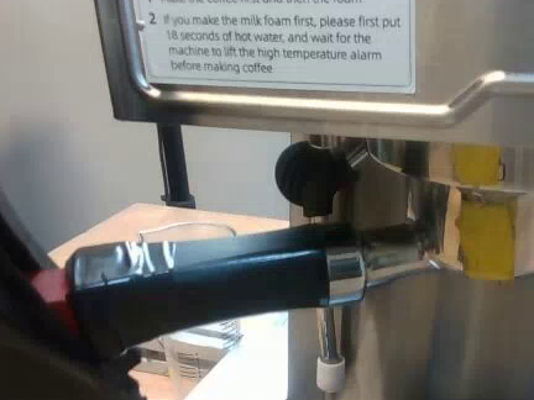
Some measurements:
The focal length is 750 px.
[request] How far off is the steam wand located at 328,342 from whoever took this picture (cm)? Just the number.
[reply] 33.9
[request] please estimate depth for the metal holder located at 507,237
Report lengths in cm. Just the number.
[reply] 22.4
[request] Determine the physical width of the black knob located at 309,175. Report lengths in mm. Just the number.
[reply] 27
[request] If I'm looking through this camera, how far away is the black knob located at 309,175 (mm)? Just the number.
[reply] 301
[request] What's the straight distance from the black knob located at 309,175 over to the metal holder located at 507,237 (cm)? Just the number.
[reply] 10.4
